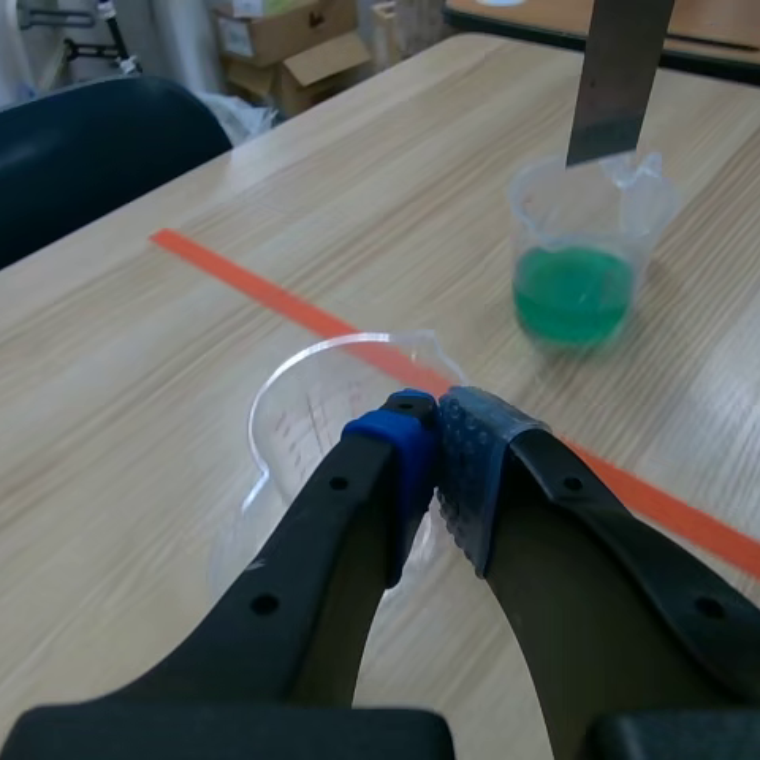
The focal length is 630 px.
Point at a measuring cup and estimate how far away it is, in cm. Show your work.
Position in the image: (592, 220)
Edges: (514, 251), (650, 249)
Size in the image = √((650 − 514)² + (251 − 249)²) = 136 px
Physical size ≈ 8.1 cm
Distance = focal length × physical size / size in the image = 630 × 8.1 / 136 = 37.5 cm
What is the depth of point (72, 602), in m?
0.295
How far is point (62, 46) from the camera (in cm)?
196.9
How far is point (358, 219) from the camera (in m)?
0.512
